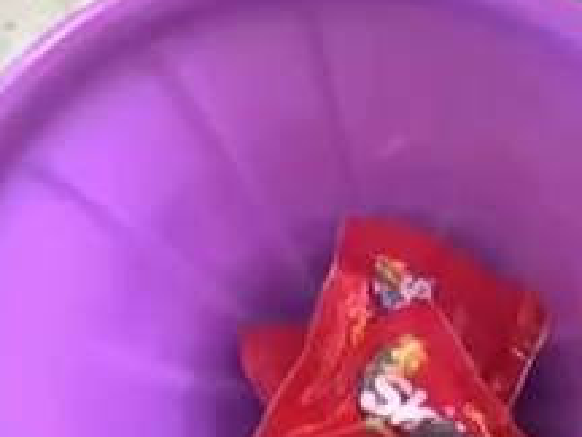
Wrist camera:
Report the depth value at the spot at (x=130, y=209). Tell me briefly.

Roughly 220 mm from the viewpoint.

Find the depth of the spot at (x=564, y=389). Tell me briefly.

Estimated at 250 mm.

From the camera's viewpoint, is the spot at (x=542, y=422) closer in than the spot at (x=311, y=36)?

No

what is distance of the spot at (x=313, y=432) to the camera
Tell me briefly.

Its depth is about 231 mm.

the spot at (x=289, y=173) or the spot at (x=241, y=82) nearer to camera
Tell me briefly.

It's the spot at (x=241, y=82).

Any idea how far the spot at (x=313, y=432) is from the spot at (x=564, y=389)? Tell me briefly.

Best guess: 78 mm.

